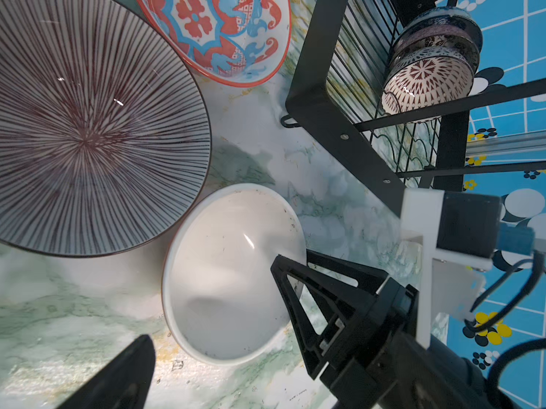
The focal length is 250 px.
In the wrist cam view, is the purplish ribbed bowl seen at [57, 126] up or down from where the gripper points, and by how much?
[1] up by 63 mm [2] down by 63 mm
1
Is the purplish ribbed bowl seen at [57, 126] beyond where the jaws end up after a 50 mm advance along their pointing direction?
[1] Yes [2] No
1
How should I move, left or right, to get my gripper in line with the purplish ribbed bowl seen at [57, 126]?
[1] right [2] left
2
